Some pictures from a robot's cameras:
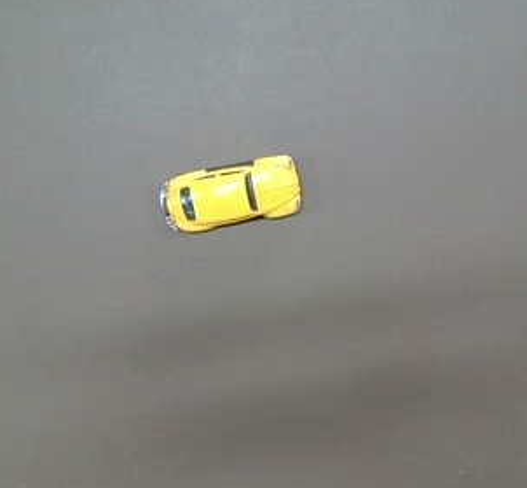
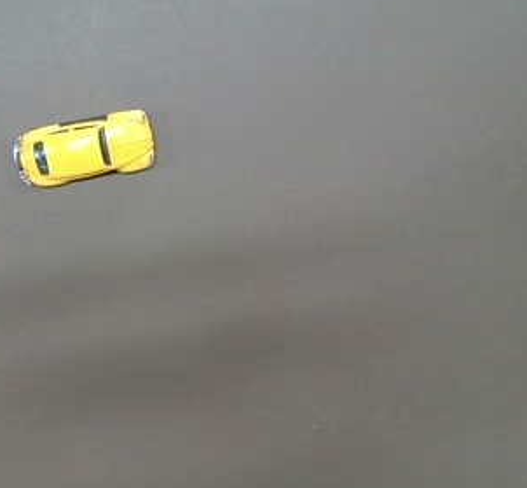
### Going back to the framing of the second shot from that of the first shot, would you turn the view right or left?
right

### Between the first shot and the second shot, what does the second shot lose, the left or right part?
left

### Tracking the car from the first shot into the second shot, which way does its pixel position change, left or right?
left

